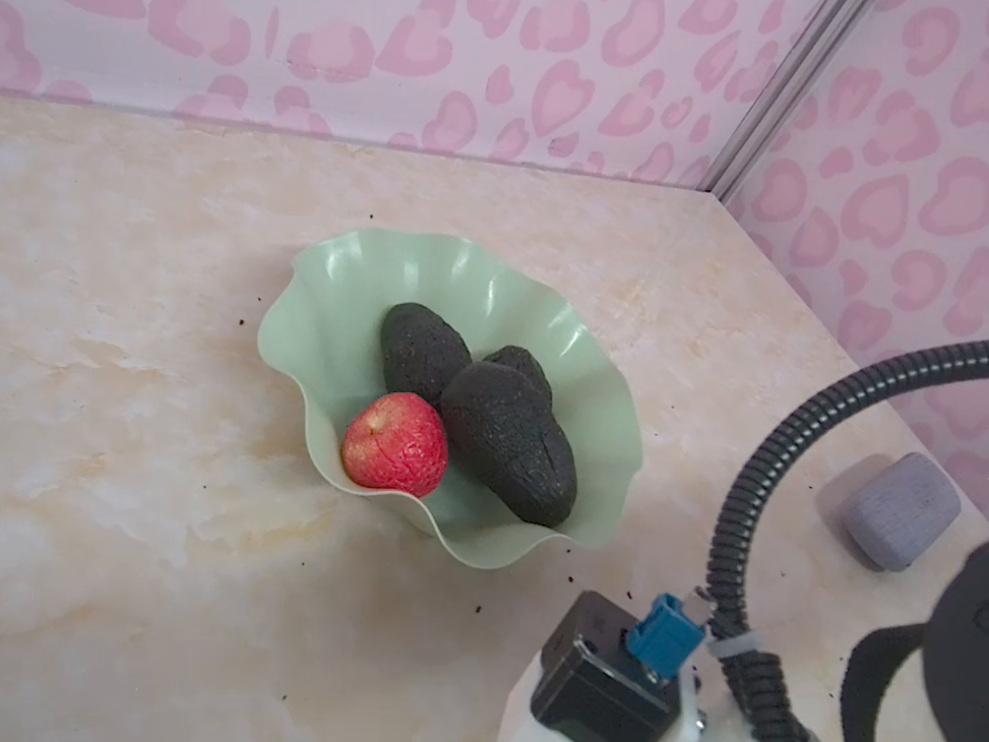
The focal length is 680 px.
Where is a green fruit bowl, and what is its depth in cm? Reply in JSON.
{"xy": [371, 269], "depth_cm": 42.7}
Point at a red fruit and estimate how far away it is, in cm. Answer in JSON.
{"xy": [391, 447], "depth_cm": 34.8}
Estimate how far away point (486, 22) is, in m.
0.609
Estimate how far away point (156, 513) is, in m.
0.333
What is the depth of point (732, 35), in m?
0.732
